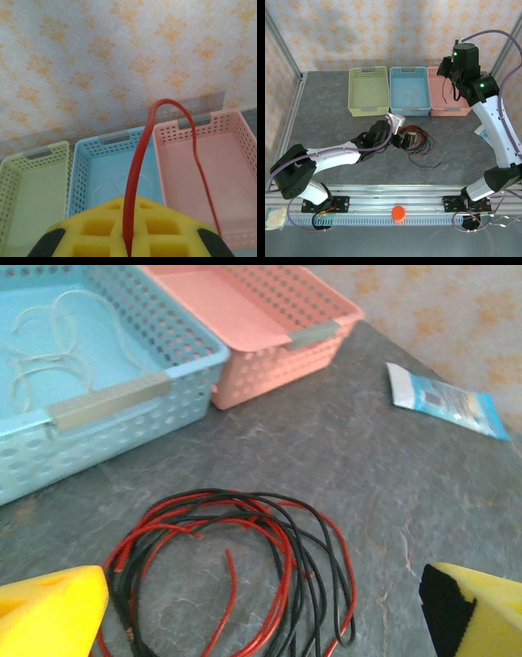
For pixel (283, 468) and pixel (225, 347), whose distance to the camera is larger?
pixel (283, 468)
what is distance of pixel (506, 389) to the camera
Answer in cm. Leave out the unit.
50.6
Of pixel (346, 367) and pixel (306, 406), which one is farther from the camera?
pixel (346, 367)
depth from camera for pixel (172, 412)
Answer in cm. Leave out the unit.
27.6
